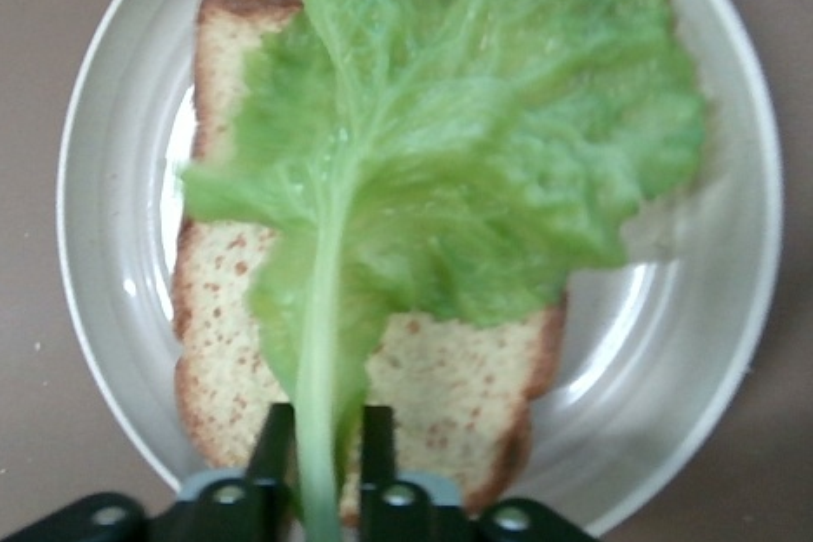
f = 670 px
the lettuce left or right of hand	right
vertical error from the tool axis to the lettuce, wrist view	up 3 inches
